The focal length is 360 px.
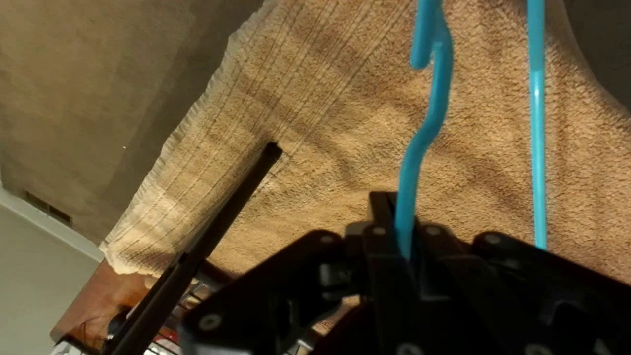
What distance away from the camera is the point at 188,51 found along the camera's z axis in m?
1.250

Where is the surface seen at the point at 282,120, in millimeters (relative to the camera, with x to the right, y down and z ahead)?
(-32, -52, 321)

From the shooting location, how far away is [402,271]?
0.098m

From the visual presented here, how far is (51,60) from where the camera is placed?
4.858 ft

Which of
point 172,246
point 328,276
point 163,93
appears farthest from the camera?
point 163,93

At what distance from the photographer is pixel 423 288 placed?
118 millimetres

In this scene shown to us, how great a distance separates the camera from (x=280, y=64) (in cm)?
28.7

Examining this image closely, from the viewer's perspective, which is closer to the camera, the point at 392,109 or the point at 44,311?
the point at 392,109

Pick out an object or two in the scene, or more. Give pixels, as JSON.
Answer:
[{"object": "hanger", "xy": [437, 106]}]

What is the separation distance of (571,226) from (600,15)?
16.8 centimetres

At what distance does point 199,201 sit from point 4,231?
2650mm

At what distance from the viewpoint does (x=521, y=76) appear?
239 millimetres

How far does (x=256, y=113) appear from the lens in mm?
325

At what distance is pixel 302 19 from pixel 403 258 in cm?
21.0

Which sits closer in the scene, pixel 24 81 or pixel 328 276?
pixel 328 276

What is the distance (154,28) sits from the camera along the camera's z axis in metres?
1.231

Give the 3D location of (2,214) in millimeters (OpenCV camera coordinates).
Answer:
(-2056, 234, 2363)

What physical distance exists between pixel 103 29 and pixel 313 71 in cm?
135.1
